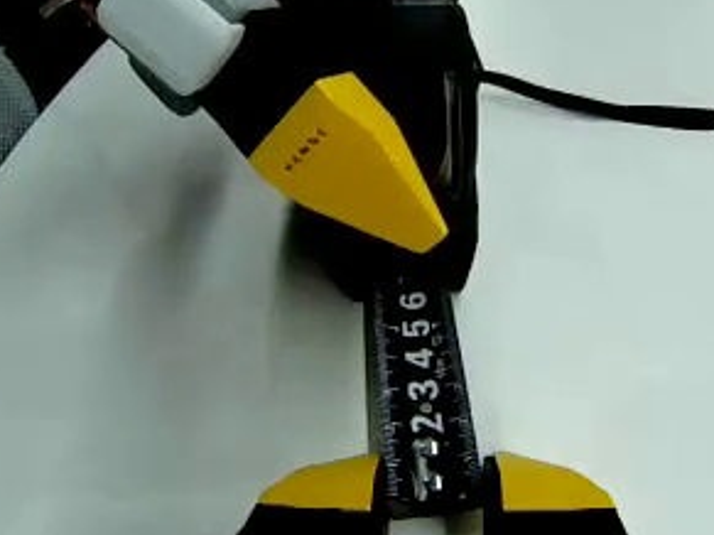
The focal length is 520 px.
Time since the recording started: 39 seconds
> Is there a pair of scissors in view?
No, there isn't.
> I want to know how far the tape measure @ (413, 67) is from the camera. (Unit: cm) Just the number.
12.6
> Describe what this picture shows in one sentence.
A black and yellow tape measure lies over a white surface with its black, numbered blade extended toward a gripper with yellow fingertips.
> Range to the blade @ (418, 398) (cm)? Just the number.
12.6
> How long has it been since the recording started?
It has been 39 seconds since the recording started.
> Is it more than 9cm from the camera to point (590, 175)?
yes
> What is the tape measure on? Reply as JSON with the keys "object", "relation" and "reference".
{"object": "tape measure", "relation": "on", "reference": "white surface"}
